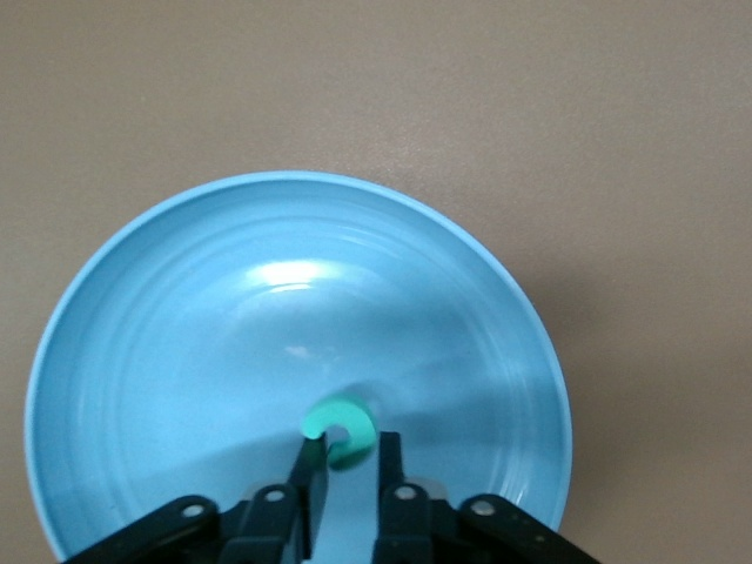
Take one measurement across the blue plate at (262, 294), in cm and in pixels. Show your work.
Real size ≈ 18.2 cm
Opposite edges: (33, 373), (549, 341)
Apparent size = sqrt((549 - 33)^2 + (373 - 341)^2) = 517 px
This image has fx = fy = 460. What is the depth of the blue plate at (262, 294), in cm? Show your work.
Distance = focal length * real size / apparent size = 460 * 18.2 / 517 = 16.2 cm
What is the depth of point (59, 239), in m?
0.184
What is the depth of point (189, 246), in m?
0.170
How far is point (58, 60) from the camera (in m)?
0.177
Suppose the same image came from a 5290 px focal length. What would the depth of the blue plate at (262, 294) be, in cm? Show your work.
Distance = focal length * real size / apparent size = 5290 * 18.2 / 517 = 186.2 cm
